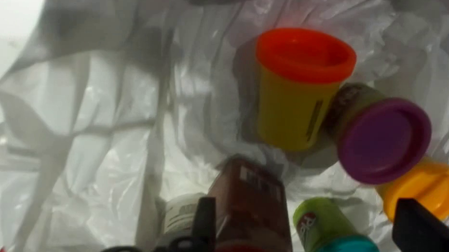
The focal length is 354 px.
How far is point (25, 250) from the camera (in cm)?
16.6
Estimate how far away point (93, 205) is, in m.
0.190
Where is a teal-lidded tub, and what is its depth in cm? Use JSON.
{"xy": [335, 247], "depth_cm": 22.6}
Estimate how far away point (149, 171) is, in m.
0.203
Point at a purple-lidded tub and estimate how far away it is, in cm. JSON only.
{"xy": [382, 139], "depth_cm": 19.4}
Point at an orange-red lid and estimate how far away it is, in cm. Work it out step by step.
Pixel: (306, 56)
Endpoints: (256, 50), (355, 61)
Span in the image = √((355 - 256)² + (61 - 50)²) = 100 px
Actual span ≈ 5.0 cm
Depth = focal length × actual span / span in the image = 354 × 5.0 / 100 = 17.7 cm
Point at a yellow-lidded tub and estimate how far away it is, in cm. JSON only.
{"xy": [436, 187], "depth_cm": 21.5}
